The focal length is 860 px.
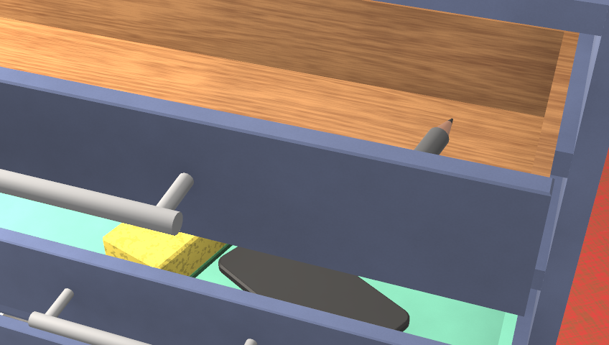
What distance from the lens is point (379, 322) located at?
0.618m

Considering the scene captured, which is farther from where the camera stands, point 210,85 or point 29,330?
point 29,330

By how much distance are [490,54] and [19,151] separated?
26.7 centimetres

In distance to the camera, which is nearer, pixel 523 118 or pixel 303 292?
pixel 523 118

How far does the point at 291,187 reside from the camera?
0.388 metres

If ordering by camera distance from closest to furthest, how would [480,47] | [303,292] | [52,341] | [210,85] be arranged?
[480,47] → [210,85] → [303,292] → [52,341]

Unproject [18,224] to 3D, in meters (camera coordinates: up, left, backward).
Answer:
(-0.043, 0.239, -0.715)

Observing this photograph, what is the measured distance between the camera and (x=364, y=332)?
0.529 metres

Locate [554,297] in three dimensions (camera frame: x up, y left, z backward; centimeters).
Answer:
(-8.1, -16.1, -55.3)

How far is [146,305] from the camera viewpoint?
584mm

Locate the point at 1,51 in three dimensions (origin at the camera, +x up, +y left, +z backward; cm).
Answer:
(8.1, 20.2, -57.2)

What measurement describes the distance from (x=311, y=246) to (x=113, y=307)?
9.59 inches

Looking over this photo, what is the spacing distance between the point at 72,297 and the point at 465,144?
0.979ft

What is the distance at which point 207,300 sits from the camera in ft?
1.832

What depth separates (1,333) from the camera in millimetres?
787

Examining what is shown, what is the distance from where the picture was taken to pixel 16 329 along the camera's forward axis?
77.6 centimetres

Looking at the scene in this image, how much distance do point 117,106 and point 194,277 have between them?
0.290 meters

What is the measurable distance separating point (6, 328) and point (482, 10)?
1.768ft

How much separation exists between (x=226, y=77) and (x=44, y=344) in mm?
365

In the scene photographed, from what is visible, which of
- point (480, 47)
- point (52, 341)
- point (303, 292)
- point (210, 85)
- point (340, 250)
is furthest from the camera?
point (52, 341)

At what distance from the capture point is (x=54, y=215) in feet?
2.376

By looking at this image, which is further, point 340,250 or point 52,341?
point 52,341

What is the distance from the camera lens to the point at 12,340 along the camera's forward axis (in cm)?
78.8
